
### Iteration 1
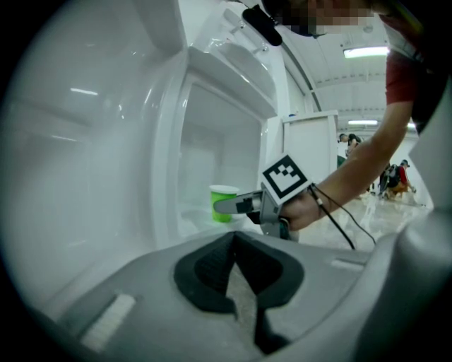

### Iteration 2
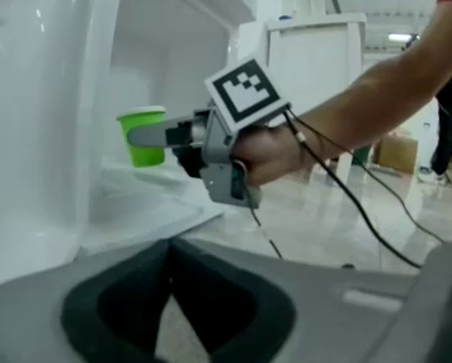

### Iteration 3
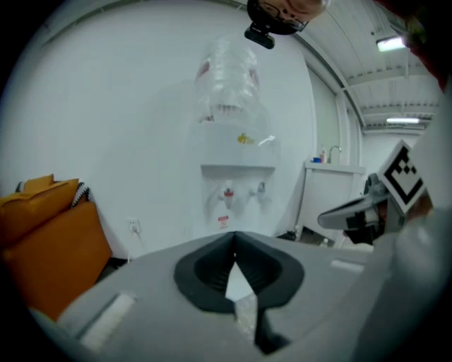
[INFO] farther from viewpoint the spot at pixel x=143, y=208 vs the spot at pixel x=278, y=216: the spot at pixel x=278, y=216
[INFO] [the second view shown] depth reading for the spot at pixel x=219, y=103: 179mm
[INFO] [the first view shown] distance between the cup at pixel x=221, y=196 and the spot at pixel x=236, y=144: 218mm
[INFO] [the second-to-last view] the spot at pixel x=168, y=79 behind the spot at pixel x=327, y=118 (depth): 166mm
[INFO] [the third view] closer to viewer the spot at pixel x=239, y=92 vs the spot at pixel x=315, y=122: the spot at pixel x=239, y=92
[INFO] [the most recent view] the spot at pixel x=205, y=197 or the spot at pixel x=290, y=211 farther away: the spot at pixel x=290, y=211
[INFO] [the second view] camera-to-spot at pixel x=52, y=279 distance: 48mm
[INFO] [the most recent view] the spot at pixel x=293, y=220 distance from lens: 931mm
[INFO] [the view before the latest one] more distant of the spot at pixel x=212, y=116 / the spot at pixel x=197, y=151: the spot at pixel x=197, y=151
